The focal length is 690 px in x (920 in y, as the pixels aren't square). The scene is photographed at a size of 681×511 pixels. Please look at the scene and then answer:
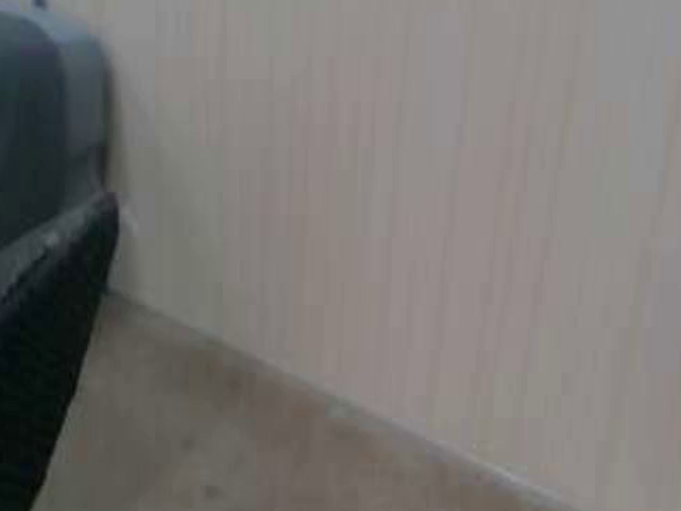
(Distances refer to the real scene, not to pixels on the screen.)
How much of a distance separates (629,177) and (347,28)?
11.99 inches

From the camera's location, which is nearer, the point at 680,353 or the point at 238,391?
the point at 680,353

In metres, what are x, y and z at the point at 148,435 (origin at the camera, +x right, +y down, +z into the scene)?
(-0.212, 0.149, 0.778)

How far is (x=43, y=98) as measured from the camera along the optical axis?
79.9 cm

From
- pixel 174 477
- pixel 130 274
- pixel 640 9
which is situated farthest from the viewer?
pixel 130 274

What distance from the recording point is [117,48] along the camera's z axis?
2.866 ft

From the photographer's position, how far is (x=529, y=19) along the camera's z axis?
0.632m

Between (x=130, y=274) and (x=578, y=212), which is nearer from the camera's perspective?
(x=578, y=212)

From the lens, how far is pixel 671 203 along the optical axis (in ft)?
2.049

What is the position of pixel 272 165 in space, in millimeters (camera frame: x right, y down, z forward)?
(-80, -80, 819)

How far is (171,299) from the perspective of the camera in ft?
3.147

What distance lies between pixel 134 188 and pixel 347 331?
329 mm

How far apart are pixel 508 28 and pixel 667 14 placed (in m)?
0.140

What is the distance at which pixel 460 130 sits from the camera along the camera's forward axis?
2.290ft

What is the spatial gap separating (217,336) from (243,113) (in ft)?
0.807

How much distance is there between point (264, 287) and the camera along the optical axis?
0.882 meters

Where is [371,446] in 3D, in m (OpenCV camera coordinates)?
(0.037, 0.165, 0.804)

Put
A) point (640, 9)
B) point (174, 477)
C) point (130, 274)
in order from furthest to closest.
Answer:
point (130, 274) > point (174, 477) > point (640, 9)

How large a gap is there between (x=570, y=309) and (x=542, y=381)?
74 millimetres

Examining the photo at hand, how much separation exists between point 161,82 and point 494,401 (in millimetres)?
495

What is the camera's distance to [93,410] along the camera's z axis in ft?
2.619

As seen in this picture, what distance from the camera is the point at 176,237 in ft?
3.026
